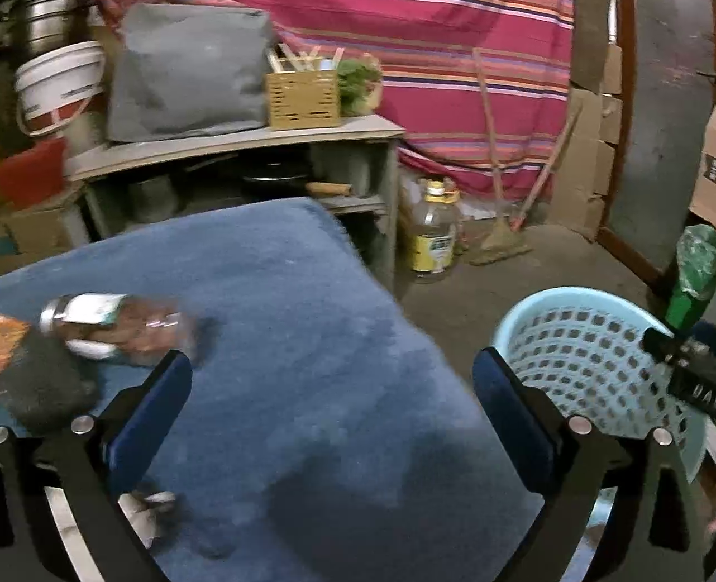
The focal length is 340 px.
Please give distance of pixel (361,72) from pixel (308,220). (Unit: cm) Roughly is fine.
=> Close to 61 centimeters.
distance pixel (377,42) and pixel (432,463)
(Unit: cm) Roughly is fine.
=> About 116 centimeters.
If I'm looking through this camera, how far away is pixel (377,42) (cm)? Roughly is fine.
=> Around 91 centimeters.
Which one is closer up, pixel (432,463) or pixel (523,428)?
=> Should be pixel (523,428).
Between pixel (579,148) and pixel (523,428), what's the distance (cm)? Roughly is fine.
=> ~173 centimeters
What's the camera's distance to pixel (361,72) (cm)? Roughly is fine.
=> 80 centimeters or so.
